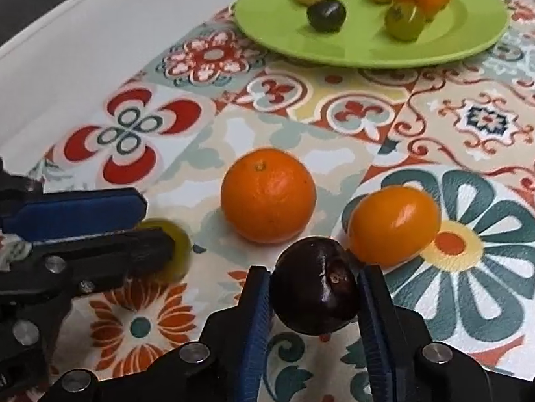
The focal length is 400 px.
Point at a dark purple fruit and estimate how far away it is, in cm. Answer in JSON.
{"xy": [313, 291], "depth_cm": 10.6}
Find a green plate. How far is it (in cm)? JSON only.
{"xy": [270, 15], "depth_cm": 29.7}
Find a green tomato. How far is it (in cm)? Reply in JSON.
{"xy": [404, 21], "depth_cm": 25.3}
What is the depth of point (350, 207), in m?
0.18
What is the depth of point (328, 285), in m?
0.11
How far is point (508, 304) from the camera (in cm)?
14.0
